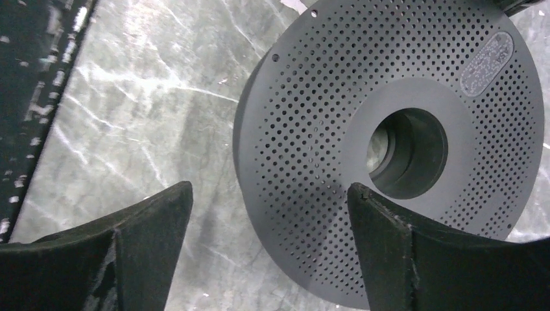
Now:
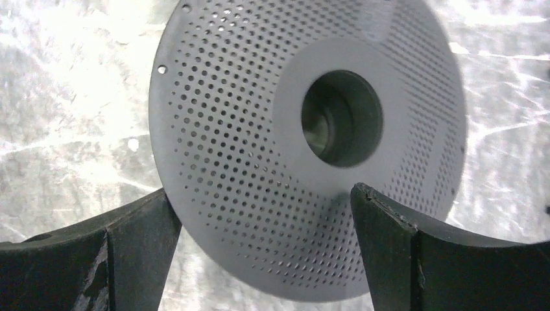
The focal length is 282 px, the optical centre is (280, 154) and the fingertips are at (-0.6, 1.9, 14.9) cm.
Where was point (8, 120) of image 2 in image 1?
[186, 59]
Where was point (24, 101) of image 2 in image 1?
[206, 47]
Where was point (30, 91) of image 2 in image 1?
[213, 40]
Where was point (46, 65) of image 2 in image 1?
[236, 23]
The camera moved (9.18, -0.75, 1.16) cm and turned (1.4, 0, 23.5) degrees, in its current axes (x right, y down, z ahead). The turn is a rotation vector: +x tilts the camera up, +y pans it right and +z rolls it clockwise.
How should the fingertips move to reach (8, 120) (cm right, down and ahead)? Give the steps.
Same point in image 1: (186, 59)
Lens distortion: small
Without the rotation = (186, 59) rotated by (-1.4, 0, -23.5) degrees = (158, 111)
Parallax in x = 158 - 8 = 150 px
Pixels from centre = 158 - 280 = -122 px
Depth = (focal length * move right - pixels from centre * move ahead) / parallax = (282 * 9.18 - (-122) * 1.16) / 150 = (2588.76 - (-141.52)) / 150 = 2730.28 / 150 = 18.2 cm
Right of the camera ≈ -17.8 cm
Down from the camera ≈ -2.2 cm
From the fingertips = (right, down, depth) - fingertips = (-17.8, -2.2, 18.2) - (-0.6, 1.9, 14.9) = (-17.2, -4.1, 3.3) cm
Would the fingertips close on that exact spot? no
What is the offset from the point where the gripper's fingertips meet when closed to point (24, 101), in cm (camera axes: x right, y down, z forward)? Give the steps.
Same point in image 1: (206, 47)
Lens distortion: small
Without the rotation = (206, 47) rotated by (-1.4, 0, -23.5) degrees = (172, 93)
Parallax in x = 172 - 24 = 148 px
Pixels from centre = 172 - 280 = -108 px
Depth = (focal length * move right - pixels from centre * move ahead) / parallax = (282 * 9.18 - (-108) * 1.16) / 148 = (2588.76 - (-125.28)) / 148 = 2714.04 / 148 = 18.3 cm
Right of the camera ≈ -16.8 cm
Down from the camera ≈ -3.5 cm
From the fingertips = (right, down, depth) - fingertips = (-16.8, -3.5, 18.3) - (-0.6, 1.9, 14.9) = (-16.2, -5.4, 3.4) cm
Would the fingertips close on that exact spot? no
